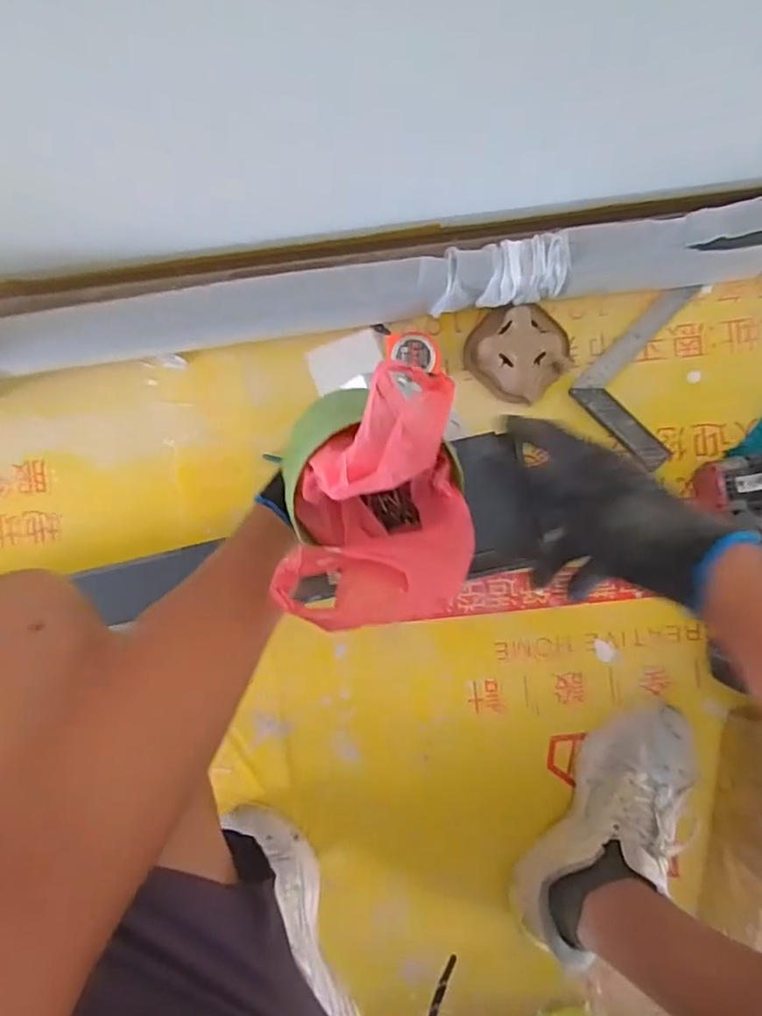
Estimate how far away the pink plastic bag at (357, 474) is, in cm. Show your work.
Opposite edges: (380, 364), (378, 625)
Actual size ~ 17.1 cm
Size in the image = sqrt((380 - 378)**2 + (625 - 364)**2) = 261 px
Focal length ~ 620 px
Depth = focal length * actual size / size in the image = 620 * 17.1 / 261 = 40.6 cm
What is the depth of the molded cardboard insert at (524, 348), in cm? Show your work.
Opposite edges: (485, 314), (554, 383)
Actual size ~ 11.1 cm
Size in the image = sqrt((554 - 485)**2 + (383 - 314)**2) = 98 px
Depth = focal length * actual size / size in the image = 620 * 11.1 / 98 = 70.2 cm
